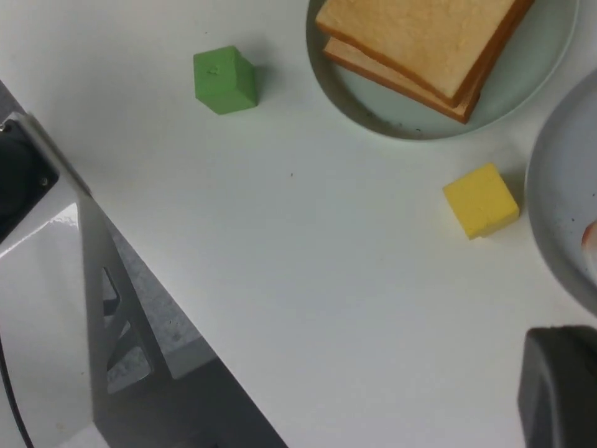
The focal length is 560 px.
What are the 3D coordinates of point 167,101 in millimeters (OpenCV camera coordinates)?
(-110, -103, 488)

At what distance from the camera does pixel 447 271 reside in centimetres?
37.7

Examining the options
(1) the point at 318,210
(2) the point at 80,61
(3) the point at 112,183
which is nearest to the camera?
(1) the point at 318,210

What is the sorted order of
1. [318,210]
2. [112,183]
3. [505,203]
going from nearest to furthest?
1. [505,203]
2. [318,210]
3. [112,183]

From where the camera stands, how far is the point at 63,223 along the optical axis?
1.640ft

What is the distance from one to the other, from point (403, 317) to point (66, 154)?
1.088 ft

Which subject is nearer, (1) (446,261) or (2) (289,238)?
(1) (446,261)

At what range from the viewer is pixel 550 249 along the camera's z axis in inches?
13.62

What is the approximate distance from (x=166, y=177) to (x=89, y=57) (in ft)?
0.478

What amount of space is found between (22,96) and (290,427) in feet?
1.289

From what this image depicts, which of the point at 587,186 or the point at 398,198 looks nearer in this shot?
the point at 587,186

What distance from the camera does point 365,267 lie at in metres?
0.399

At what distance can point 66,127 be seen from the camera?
20.57 inches

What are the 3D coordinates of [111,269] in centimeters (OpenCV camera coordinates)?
(-17.2, 4.2, 53.5)

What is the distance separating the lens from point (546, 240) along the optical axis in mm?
347

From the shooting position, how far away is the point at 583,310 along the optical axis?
1.124 feet

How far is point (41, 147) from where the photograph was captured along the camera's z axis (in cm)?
51.3

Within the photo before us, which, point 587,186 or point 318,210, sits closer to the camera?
point 587,186

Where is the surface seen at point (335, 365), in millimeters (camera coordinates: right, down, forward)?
(26, 100, 394)

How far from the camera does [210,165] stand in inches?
18.15

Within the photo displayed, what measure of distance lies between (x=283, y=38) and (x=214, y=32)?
2.51 inches

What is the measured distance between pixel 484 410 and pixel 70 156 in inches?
15.73

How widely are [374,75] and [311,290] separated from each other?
162mm
